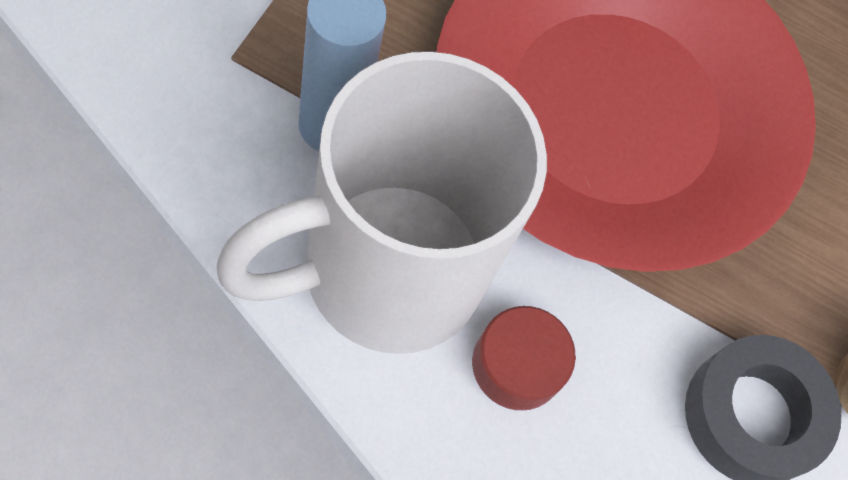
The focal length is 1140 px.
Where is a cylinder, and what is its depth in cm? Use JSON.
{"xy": [523, 358], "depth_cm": 43.0}
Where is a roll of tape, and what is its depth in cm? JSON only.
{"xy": [796, 389], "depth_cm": 44.6}
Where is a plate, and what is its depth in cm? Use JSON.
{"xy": [651, 120], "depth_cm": 49.2}
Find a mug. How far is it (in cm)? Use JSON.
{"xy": [416, 186], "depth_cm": 46.3}
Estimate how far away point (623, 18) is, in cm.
51.0
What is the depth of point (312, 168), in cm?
46.9
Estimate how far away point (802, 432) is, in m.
0.437
